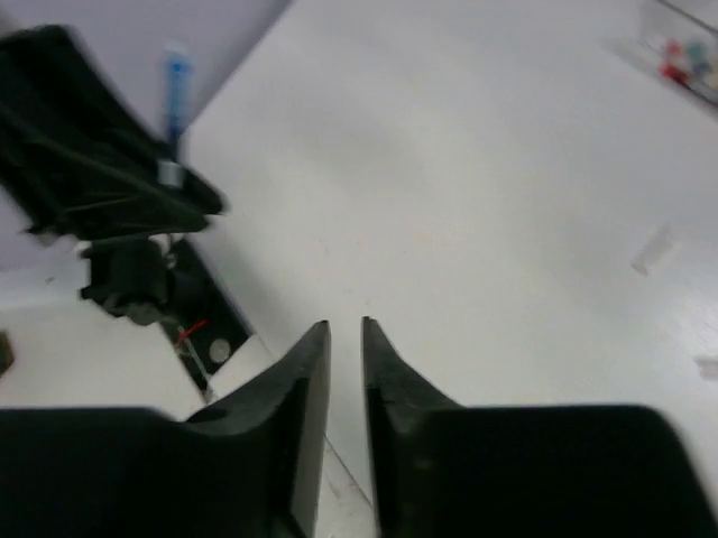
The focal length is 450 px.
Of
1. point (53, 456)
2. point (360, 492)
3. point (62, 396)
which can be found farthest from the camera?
point (62, 396)

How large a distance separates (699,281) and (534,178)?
6.34 inches

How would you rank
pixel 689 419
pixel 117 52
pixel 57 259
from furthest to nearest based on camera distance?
pixel 117 52
pixel 57 259
pixel 689 419

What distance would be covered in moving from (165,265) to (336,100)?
0.293m

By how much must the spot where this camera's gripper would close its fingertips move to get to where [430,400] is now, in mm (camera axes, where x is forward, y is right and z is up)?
(-69, 18, -4)

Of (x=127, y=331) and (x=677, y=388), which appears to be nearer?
(x=677, y=388)

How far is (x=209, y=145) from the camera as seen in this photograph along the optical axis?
661 mm

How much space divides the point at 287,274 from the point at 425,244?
17.2 cm

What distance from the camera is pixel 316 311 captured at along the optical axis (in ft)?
1.631

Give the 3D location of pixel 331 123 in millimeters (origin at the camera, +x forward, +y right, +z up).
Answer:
(561, -38, 188)

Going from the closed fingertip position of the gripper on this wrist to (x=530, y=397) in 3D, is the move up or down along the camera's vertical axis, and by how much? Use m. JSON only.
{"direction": "down", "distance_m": 0.088}

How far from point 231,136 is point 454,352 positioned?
0.449m

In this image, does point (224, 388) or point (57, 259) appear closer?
point (57, 259)

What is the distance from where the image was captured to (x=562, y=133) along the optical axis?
1.394 feet

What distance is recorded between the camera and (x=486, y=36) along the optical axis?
1.617 feet

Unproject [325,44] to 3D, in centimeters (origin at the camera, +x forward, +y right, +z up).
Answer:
(60.5, -4.8, 31.3)

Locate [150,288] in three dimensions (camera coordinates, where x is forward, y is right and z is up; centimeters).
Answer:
(46.1, -21.9, -1.7)

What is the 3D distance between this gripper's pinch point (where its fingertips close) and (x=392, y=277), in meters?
0.320

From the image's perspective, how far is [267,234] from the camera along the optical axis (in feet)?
1.837

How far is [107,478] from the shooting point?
1.21 inches

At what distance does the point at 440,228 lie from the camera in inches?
17.95

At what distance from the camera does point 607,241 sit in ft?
1.252

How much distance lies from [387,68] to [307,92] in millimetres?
116

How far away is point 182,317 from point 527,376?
0.390m

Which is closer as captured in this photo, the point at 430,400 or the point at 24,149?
the point at 430,400

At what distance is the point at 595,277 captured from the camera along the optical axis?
37.9cm

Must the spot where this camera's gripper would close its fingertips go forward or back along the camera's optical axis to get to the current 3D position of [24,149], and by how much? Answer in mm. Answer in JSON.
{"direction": "forward", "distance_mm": 69}
